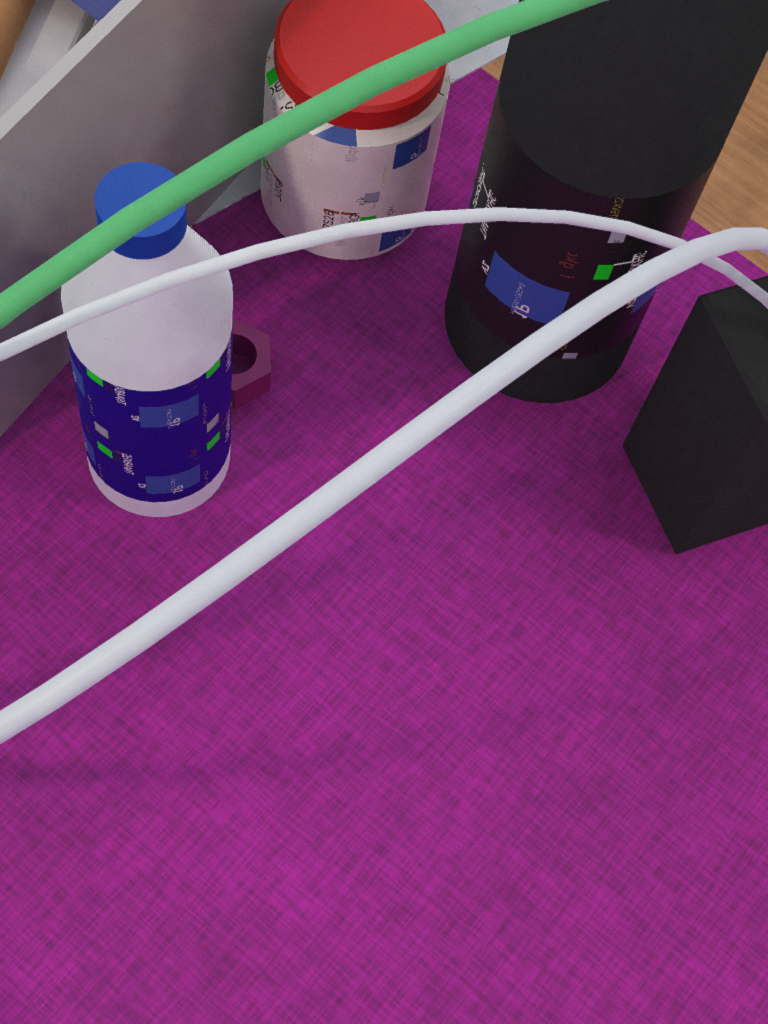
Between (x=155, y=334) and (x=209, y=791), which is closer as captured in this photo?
(x=155, y=334)

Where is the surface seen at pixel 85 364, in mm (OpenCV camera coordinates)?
(-109, -54, 570)

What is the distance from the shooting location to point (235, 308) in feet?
2.35

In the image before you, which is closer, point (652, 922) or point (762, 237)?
point (762, 237)

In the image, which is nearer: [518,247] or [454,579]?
[518,247]

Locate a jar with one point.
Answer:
[365,140]

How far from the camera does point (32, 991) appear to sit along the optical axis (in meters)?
0.58

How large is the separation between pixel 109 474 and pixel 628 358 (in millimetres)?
246

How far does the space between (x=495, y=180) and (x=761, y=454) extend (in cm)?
14.7

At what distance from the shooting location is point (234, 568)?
0.37 meters

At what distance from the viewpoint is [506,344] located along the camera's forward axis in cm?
67.7

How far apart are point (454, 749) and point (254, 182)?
28.9 centimetres

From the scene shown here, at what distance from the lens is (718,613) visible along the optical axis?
67.6 cm

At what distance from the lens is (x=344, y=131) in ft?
2.12

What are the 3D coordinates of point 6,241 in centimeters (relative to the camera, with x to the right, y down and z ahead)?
(-14.0, -10.0, 58.1)

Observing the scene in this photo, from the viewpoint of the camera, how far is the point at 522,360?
15.66 inches

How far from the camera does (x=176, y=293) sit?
0.54 meters

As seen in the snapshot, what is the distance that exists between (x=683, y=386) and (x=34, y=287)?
13.07 inches
